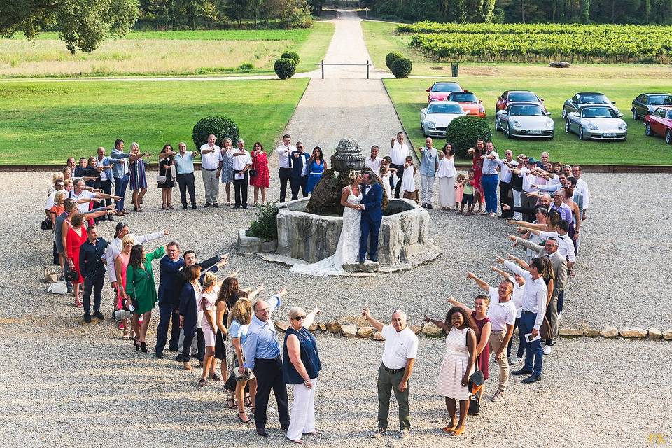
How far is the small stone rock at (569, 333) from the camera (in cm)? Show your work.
Edges: (558, 332), (583, 334)
Physical span ≈ 36.4 cm
Span in pixels = √((583 − 558)² + (334 − 332)²) = 25 px
Focal length ≈ 780 px
Depth = focal length × physical span ÷ span in pixels = 780 × 36.4 ÷ 25 = 1135.7 cm
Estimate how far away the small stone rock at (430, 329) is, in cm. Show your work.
Edges: (422, 326), (443, 335)
Physical span ≈ 32.9 cm
Span in pixels = √((443 − 422)² + (335 − 326)²) = 23 px
Depth = focal length × physical span ÷ span in pixels = 780 × 32.9 ÷ 23 = 1115.7 cm
